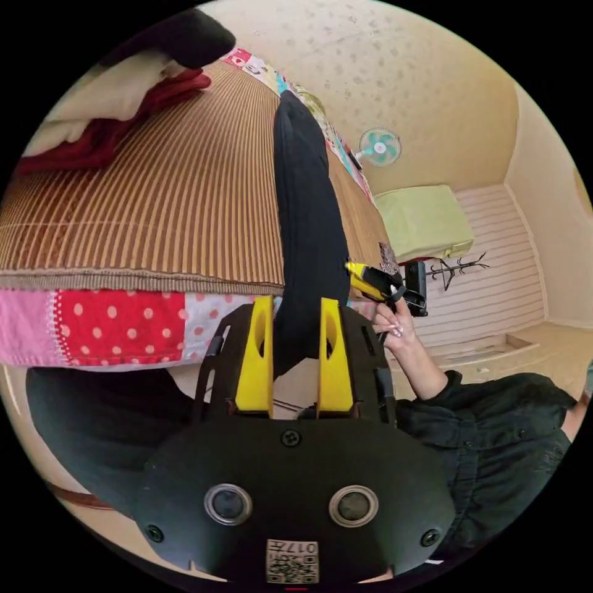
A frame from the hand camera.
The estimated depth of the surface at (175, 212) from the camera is 119 mm.
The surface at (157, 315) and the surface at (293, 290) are 157 mm apart.
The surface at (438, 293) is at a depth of 2020 mm.
